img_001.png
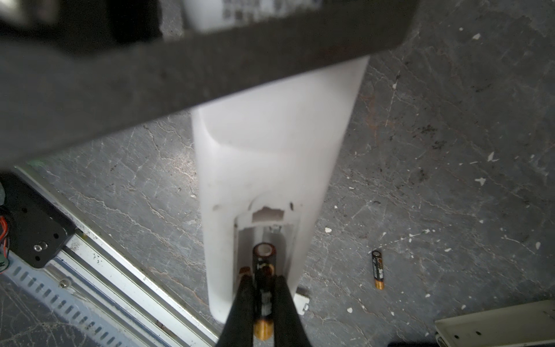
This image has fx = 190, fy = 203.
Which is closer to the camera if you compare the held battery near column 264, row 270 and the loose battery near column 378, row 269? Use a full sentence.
Of the held battery near column 264, row 270 and the loose battery near column 378, row 269, the shallower in depth is the held battery.
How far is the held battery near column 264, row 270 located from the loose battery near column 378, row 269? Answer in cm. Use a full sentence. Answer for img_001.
The straight-line distance between the held battery near column 264, row 270 and the loose battery near column 378, row 269 is 21 cm.
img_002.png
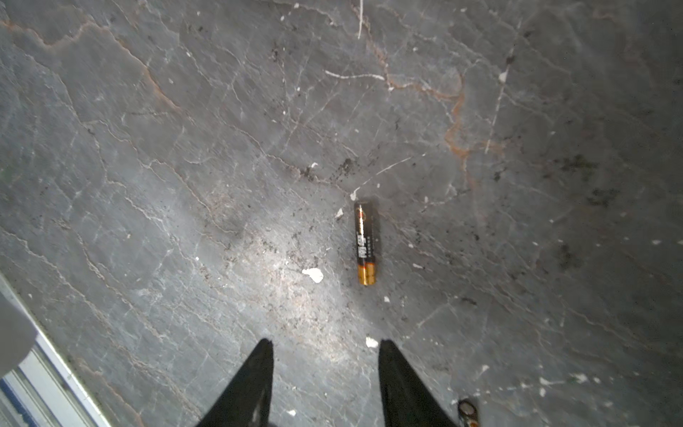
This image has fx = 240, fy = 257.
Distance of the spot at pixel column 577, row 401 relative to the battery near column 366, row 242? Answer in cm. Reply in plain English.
Straight-line distance, the battery near column 366, row 242 to the spot at pixel column 577, row 401: 14 cm.
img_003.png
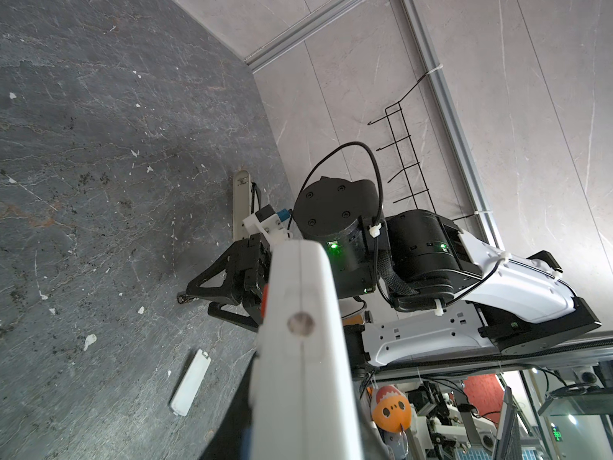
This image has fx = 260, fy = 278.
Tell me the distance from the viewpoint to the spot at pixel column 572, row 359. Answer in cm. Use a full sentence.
The estimated depth of the spot at pixel column 572, row 359 from the camera is 67 cm.
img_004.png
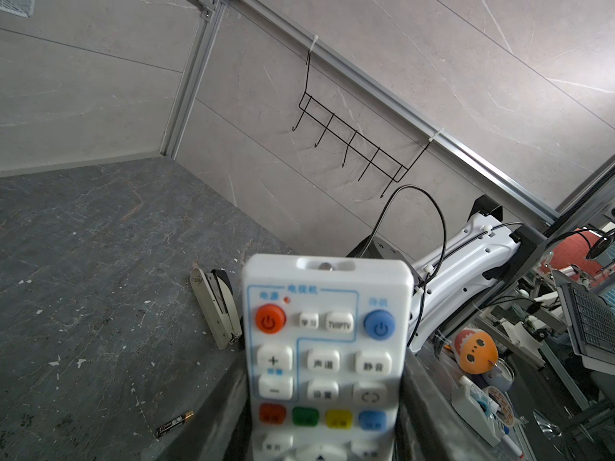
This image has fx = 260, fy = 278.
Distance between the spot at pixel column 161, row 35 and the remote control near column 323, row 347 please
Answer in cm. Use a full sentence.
From the spot at pixel column 161, row 35 to the remote control near column 323, row 347 it is 80 cm.
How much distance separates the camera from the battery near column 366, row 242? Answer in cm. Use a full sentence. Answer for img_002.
The battery near column 366, row 242 appears at a camera distance of 13 cm.
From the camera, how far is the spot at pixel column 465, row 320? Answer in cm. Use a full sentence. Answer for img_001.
The distance from the camera to the spot at pixel column 465, row 320 is 25 cm.
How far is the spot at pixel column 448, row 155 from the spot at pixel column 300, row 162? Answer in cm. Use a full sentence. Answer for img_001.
Taking depth into account, the spot at pixel column 448, row 155 and the spot at pixel column 300, row 162 are 23 cm apart.
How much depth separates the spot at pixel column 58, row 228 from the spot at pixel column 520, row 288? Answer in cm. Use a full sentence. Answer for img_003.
Depth-wise, the spot at pixel column 520, row 288 exceeds the spot at pixel column 58, row 228 by 7 cm.
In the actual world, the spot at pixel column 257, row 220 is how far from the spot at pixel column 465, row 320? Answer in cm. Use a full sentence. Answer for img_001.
The direct distance between the spot at pixel column 257, row 220 and the spot at pixel column 465, row 320 works out to 35 cm.
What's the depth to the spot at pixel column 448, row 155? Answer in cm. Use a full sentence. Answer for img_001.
The range from the camera to the spot at pixel column 448, row 155 is 20 cm.
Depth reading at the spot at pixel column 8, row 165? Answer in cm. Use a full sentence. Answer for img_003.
The z-distance from the camera to the spot at pixel column 8, row 165 is 20 cm.
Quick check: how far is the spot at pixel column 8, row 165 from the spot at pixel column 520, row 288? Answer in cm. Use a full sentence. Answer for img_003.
The spot at pixel column 8, row 165 and the spot at pixel column 520, row 288 are 50 cm apart.
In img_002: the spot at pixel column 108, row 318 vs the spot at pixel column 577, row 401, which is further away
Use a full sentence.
In terms of distance to the camera, between the spot at pixel column 108, row 318 and the spot at pixel column 577, row 401 the larger belongs to the spot at pixel column 108, row 318.
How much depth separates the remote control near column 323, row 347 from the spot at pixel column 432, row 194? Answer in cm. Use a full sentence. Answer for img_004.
With the remote control near column 323, row 347 set to zero depth, the spot at pixel column 432, row 194 sits at 60 cm.
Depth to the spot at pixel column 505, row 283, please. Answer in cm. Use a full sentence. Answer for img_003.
The camera is separated from the spot at pixel column 505, row 283 by 28 cm.
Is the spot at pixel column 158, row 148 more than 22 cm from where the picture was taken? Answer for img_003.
yes
